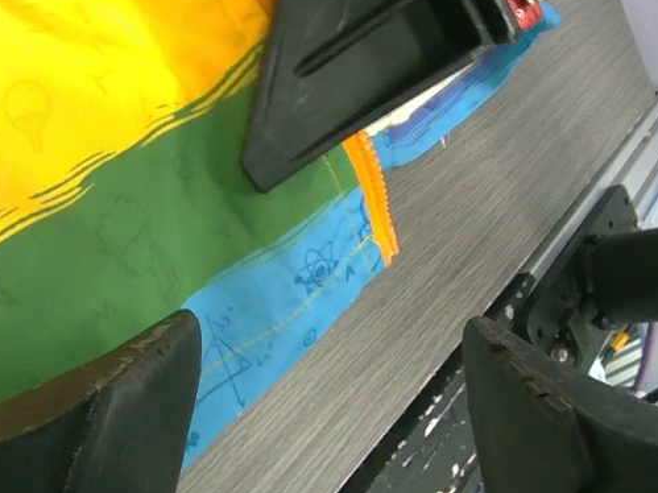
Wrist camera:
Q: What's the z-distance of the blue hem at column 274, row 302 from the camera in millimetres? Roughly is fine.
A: Looks like 195mm.
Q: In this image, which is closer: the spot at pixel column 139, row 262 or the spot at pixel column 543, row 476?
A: It looks like the spot at pixel column 543, row 476 is nearer.
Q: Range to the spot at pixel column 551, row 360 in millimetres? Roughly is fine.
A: Around 106mm.
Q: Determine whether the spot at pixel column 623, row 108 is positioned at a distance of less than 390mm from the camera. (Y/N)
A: N
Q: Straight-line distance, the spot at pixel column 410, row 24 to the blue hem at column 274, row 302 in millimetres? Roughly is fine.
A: About 98mm apart.
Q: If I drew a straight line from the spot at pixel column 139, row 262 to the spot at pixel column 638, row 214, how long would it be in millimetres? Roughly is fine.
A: Close to 462mm.
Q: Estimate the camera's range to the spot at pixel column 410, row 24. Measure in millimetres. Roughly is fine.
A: That's 165mm.
